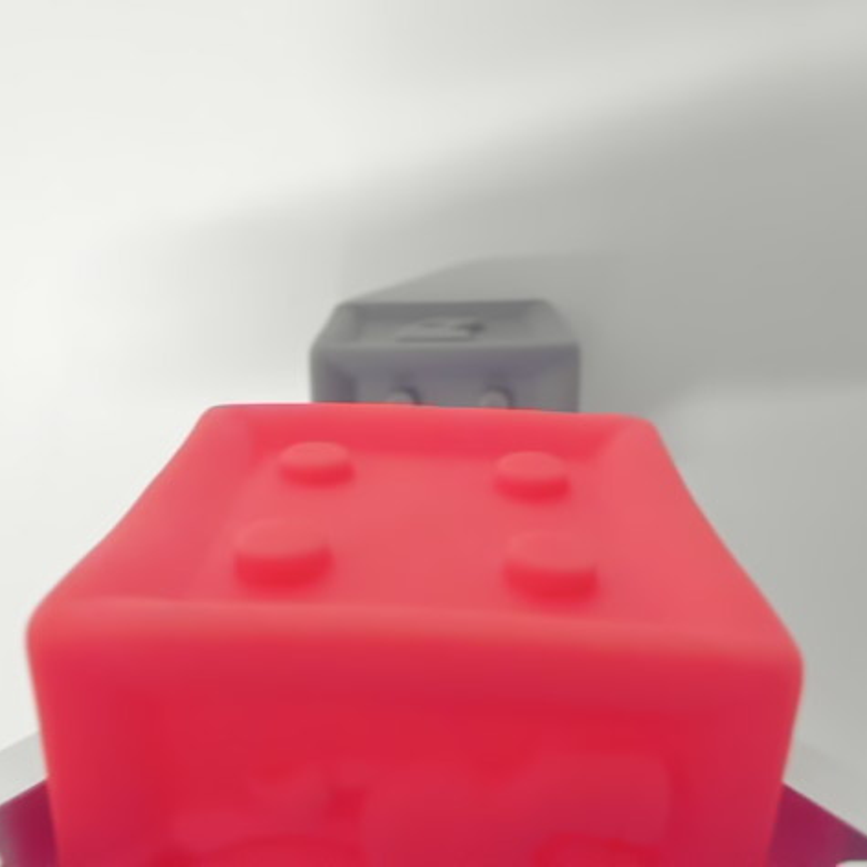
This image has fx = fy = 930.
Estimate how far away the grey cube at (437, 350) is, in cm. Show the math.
Actual size ≈ 5.3 cm
Opposite edges: (313, 346), (580, 356)
Size in pixels = √((580 − 313)² + (356 − 346)²) = 267 px
Depth = focal length × actual size / size in pixels = 930 × 5.3 / 267 = 18.5 cm
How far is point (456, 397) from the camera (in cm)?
19.0
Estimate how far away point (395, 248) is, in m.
0.233
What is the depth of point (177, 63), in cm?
22.0
